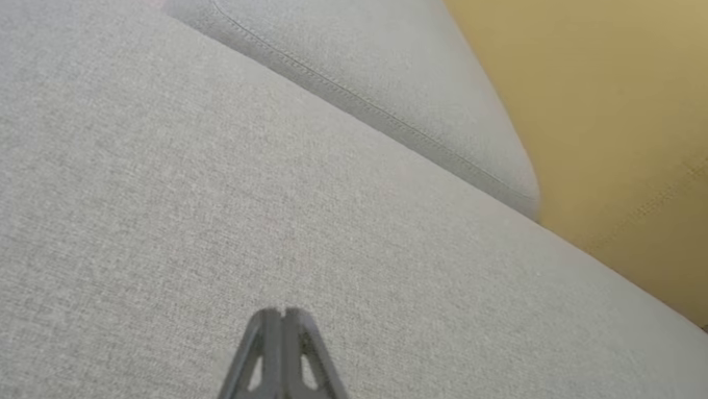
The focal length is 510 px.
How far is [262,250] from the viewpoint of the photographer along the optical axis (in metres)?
0.245

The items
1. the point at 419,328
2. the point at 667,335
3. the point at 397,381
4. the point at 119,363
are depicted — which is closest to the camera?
the point at 119,363

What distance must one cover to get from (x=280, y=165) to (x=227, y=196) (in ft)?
0.192

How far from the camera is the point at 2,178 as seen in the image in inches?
7.40

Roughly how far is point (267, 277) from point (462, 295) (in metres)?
0.141

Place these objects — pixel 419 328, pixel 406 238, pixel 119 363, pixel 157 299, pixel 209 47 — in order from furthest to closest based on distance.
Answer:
pixel 209 47
pixel 406 238
pixel 419 328
pixel 157 299
pixel 119 363

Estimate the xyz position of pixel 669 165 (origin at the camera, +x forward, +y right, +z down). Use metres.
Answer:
(0.705, 0.394, -0.040)

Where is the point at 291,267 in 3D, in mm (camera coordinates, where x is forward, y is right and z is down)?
(249, -31, 33)

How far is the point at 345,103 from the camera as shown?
0.630 m

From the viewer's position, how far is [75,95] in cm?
25.0

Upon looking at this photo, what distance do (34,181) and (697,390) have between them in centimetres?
52.4

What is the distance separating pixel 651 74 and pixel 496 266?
0.563 meters

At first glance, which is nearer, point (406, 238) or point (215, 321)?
point (215, 321)

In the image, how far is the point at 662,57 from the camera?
798 mm

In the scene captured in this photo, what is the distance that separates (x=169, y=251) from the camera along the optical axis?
0.211 meters

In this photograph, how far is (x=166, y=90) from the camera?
302 mm

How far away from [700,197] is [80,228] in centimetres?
73.2

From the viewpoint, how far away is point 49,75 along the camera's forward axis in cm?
25.0

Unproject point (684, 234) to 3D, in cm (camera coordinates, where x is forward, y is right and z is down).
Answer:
(71.6, 42.6, 4.9)

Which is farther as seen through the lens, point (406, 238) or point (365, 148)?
point (365, 148)

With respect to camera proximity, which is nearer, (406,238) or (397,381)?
(397,381)

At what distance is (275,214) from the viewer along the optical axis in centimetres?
27.2

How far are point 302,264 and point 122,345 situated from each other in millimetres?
106
